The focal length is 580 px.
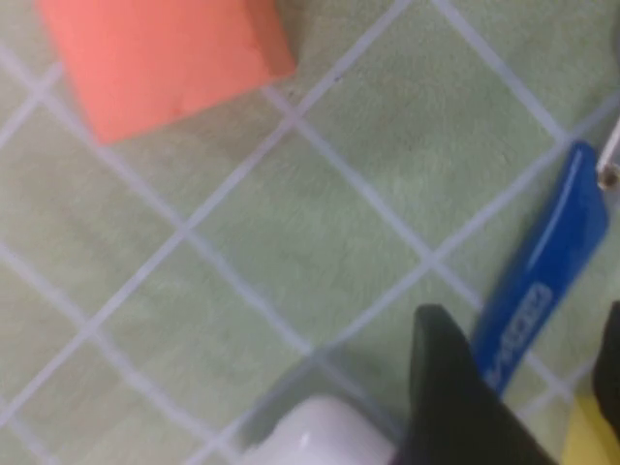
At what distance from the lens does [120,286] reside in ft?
0.494

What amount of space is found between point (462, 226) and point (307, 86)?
0.049 meters

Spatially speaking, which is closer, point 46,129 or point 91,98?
point 91,98

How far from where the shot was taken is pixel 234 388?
6.16 inches

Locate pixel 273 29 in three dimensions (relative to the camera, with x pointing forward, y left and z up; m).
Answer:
(0.120, 0.006, 0.043)

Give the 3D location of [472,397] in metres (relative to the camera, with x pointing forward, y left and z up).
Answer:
(0.082, -0.024, -0.022)

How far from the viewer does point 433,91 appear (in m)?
0.131

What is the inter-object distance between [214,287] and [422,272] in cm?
5.2

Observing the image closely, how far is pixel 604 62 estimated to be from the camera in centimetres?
12.7

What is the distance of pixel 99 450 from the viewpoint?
0.166m

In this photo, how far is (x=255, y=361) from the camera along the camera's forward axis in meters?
0.154

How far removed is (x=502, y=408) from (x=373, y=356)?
7.3cm

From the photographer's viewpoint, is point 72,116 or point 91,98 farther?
point 72,116

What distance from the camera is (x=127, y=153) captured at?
0.141 metres

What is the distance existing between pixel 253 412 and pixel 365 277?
4.9 cm

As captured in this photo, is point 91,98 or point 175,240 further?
point 175,240

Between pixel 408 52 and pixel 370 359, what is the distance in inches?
2.99

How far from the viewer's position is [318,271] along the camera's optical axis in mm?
145

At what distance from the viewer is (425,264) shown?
0.143 m

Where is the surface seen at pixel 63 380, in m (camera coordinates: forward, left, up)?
(0.160, 0.065, -0.039)

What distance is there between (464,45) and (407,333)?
0.070 meters
